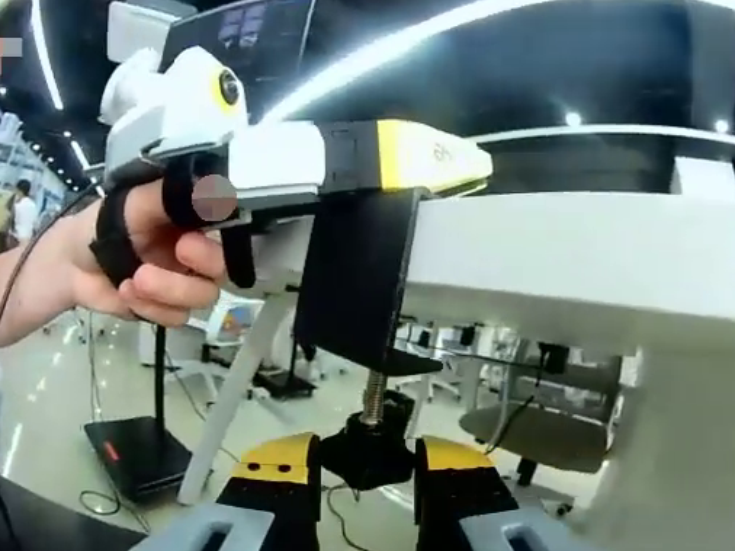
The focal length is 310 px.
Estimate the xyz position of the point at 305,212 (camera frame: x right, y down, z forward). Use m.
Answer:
(-0.027, -0.027, 0.130)

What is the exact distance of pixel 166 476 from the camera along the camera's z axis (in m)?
0.628

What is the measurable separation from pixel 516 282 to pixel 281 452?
0.277ft

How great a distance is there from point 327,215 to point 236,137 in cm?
4.4

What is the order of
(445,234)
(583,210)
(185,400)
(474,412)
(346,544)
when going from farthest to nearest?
(185,400) > (474,412) > (346,544) > (445,234) > (583,210)

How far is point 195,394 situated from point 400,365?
1.740m

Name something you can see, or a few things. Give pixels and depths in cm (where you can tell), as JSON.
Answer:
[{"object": "glossy pale floor", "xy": [55, 426]}, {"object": "black lobed knob", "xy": [366, 452], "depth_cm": 10.1}, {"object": "black metal C-shaped clamp fixture", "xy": [358, 276], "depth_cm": 9.3}, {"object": "smooth white bench", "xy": [593, 266], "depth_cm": 4.9}]

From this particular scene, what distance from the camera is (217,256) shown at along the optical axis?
12.8 cm

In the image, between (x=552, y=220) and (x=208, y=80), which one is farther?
(x=208, y=80)

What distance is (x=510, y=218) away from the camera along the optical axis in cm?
6.5

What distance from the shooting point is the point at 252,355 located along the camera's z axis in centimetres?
67.3

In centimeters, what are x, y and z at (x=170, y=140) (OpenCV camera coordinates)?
(-7.6, -5.3, 9.2)

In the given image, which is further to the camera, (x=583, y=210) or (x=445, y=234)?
(x=445, y=234)

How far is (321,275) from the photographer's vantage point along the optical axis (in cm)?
10.7

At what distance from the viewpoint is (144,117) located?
93 millimetres

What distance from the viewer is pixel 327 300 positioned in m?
0.102

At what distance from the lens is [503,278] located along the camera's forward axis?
6.3 centimetres

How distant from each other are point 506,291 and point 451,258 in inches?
0.68
